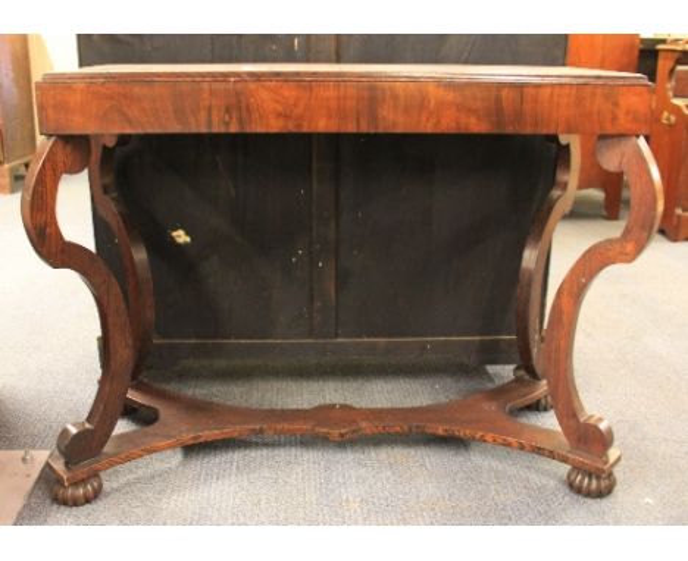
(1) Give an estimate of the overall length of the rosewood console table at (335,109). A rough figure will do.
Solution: Estimated 1.1 m.
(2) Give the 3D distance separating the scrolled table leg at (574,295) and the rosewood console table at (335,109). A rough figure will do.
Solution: I get 0.6 m.
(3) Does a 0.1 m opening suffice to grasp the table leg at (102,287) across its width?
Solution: no
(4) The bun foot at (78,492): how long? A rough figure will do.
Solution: Around 0.1 m, longest side.
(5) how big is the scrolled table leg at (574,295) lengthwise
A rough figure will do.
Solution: I'd say 0.6 m.
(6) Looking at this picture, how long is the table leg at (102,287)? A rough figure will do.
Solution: I make the table leg at (102,287) about 0.7 m.
